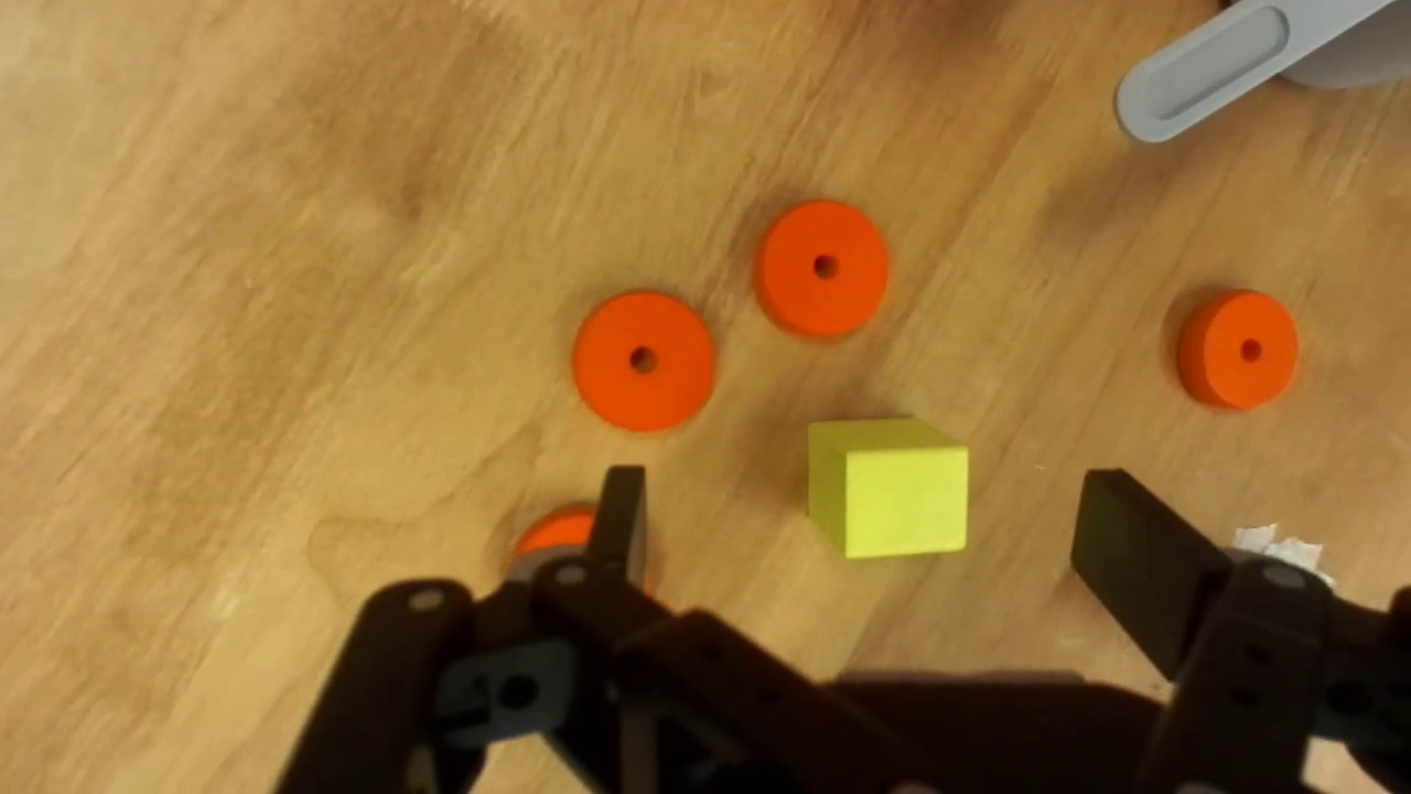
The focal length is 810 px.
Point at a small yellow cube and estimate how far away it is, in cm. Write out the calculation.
Pixel: (907, 501)
Edges: (807, 489), (967, 489)
Span in pixels = 967 - 807 = 160 px
Physical span ~ 4.2 cm
Depth = focal length * physical span / span in pixels = 810 * 4.2 / 160 = 21.3 cm
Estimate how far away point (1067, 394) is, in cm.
24.8
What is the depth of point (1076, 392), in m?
0.249
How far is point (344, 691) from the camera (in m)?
0.091
